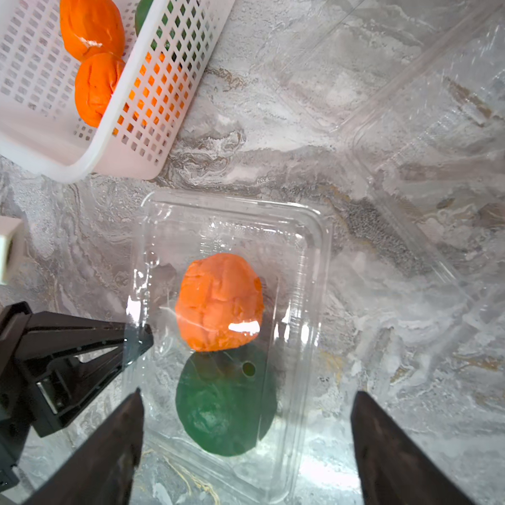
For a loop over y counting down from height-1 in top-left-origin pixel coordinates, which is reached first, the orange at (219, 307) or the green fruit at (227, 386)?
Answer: the green fruit
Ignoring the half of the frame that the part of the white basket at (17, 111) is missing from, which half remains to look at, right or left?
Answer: left
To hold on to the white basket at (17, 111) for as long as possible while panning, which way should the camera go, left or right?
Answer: left
